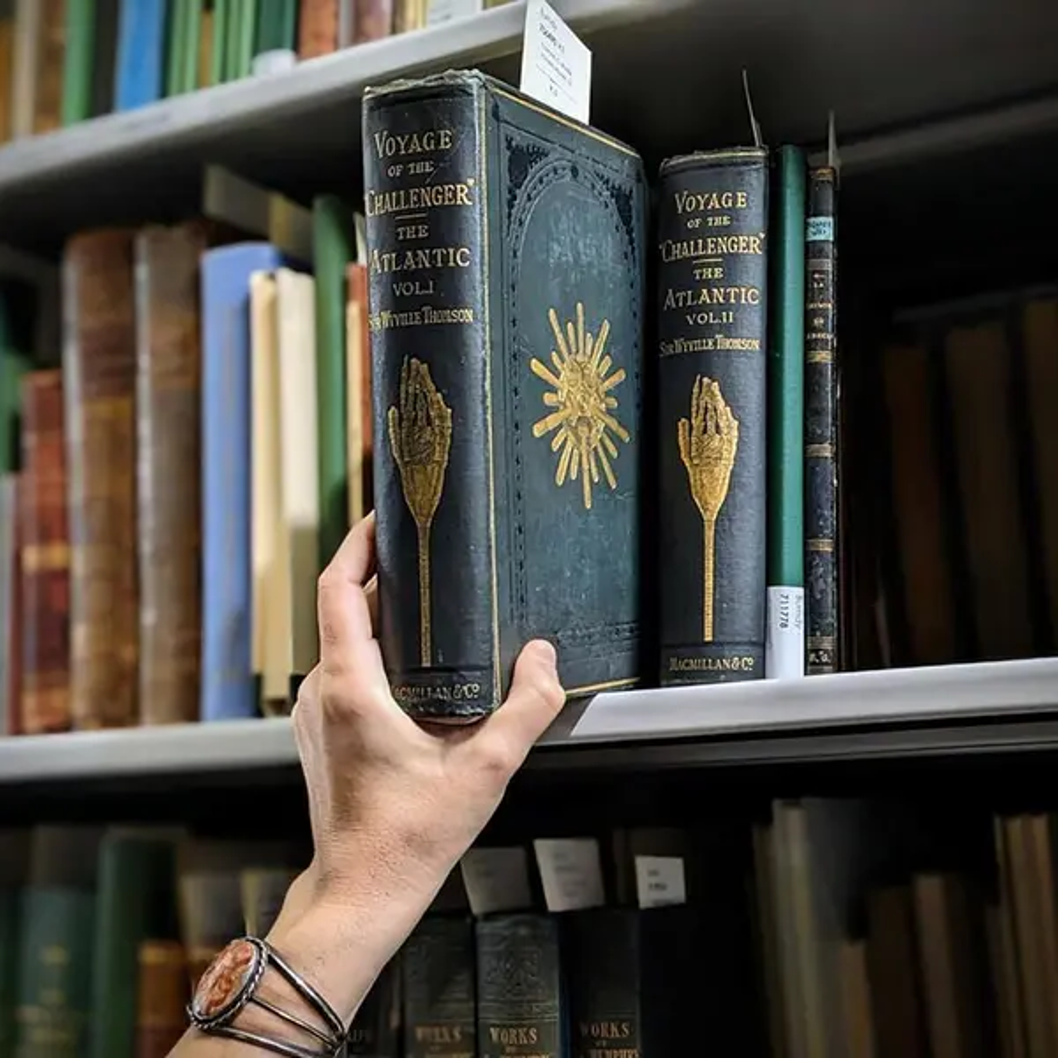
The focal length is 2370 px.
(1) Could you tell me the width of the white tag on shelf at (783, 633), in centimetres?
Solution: 1.4 centimetres
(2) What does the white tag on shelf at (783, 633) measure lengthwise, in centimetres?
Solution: 3.5 centimetres
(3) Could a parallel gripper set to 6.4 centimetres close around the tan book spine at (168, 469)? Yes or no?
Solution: yes
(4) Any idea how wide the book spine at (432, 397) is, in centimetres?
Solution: 4.1 centimetres
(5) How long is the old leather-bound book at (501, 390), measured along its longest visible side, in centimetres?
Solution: 23.1 centimetres
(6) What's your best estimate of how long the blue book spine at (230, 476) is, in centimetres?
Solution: 20.8 centimetres
